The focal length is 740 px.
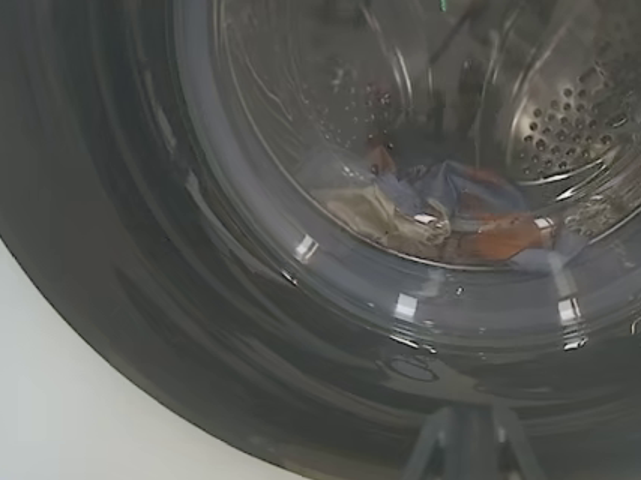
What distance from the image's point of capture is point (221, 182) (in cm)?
39.8

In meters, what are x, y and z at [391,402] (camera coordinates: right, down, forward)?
(0.038, 0.089, 0.394)

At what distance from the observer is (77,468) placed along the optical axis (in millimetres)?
489

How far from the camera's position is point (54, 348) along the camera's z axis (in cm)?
44.2

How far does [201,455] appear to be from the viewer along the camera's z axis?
470 millimetres

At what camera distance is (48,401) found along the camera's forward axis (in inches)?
18.24

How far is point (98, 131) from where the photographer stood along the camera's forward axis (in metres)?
0.358

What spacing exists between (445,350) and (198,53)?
19.7 centimetres

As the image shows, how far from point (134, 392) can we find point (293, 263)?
125 mm

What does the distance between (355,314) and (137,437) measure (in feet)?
0.525

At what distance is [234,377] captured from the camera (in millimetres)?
400

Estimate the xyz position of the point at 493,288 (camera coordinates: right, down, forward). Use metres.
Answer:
(0.101, 0.029, 0.422)

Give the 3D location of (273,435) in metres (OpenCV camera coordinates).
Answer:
(-0.024, 0.107, 0.407)

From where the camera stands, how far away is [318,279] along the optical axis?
41.5cm

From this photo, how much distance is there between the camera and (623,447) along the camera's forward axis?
36.6 centimetres

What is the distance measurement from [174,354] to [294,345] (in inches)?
2.36
